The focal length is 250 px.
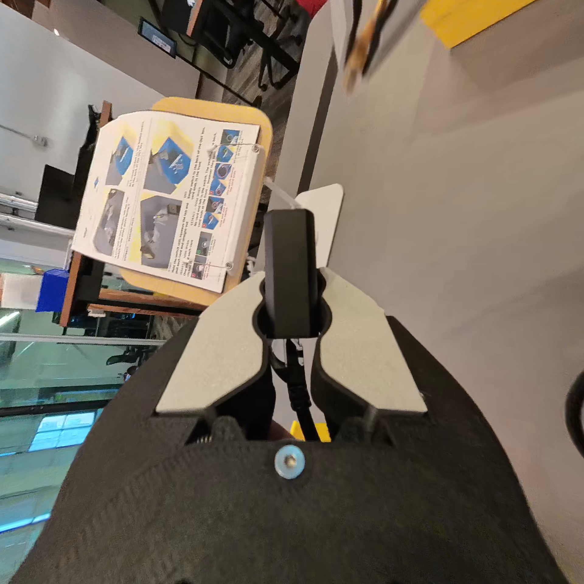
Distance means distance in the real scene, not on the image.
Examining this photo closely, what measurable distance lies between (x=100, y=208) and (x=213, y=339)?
0.565m

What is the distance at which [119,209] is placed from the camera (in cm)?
45.5

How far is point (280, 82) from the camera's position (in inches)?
93.39

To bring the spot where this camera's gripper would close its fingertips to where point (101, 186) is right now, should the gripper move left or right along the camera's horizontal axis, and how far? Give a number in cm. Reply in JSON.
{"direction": "left", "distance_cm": 39.1}

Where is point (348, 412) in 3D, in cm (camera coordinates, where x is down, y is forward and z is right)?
(3.3, 6.7, 1.5)

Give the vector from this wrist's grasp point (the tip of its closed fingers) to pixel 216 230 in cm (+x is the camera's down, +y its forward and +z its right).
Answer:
(-9.4, 27.2, -12.9)

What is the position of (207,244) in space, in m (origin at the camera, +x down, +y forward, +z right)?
(-0.082, 0.418, -0.144)

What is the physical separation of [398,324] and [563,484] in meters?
0.262

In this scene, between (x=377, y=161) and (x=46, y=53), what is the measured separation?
507.9 centimetres

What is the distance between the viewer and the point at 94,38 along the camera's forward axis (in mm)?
4686

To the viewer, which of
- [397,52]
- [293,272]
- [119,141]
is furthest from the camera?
[119,141]

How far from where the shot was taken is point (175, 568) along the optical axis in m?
0.037

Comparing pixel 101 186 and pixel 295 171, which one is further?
pixel 295 171

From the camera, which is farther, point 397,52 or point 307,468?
point 397,52

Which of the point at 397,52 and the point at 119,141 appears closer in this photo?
the point at 397,52

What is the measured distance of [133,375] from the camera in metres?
0.071

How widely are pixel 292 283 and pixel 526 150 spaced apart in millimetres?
328

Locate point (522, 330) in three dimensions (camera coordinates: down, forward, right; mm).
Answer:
(37, 237, 223)

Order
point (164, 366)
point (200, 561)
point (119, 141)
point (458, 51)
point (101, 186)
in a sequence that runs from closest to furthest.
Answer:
point (200, 561), point (164, 366), point (458, 51), point (119, 141), point (101, 186)

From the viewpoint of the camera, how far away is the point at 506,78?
0.281m

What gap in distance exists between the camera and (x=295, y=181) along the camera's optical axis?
2.015 ft

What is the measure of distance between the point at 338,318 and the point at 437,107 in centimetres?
41.3

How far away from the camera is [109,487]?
0.049 meters

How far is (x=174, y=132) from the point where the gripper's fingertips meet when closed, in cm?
44.2

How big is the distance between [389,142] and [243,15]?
8.747 ft

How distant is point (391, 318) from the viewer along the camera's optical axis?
9.2 centimetres

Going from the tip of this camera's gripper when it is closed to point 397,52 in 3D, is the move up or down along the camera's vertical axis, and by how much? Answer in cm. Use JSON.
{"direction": "up", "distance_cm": 39.6}
